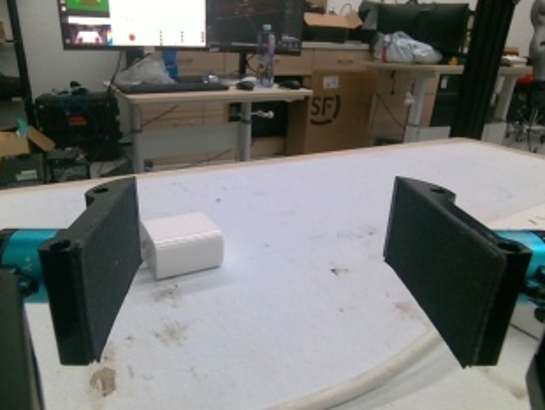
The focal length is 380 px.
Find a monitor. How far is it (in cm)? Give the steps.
Position in the image: (113, 18)
Endpoints: (60, 18), (204, 18)
Span in the image = 204 - 60 = 144 px
Real span ≈ 60.9 cm
Depth = focal length · real span / span in the image = 380 · 60.9 / 144 = 160.7 cm
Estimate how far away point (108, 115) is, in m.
2.718
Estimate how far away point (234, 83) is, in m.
1.720
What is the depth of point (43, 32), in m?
2.759
